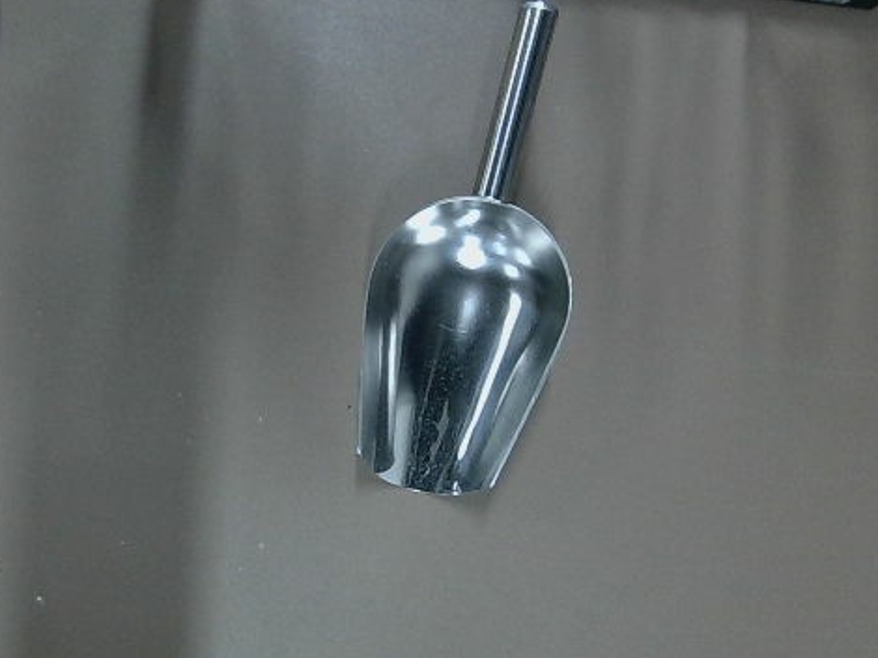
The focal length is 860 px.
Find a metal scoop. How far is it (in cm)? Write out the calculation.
Pixel: (467, 300)
Endpoints: (437, 491), (511, 43)
Span in pixels = sqrt((511 - 437)**2 + (491 - 43)**2) = 454 px
Physical span ~ 22.2 cm
Depth = focal length * physical span / span in pixels = 860 * 22.2 / 454 = 42.1 cm
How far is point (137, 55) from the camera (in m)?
0.453
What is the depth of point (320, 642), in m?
0.441
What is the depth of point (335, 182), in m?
0.454
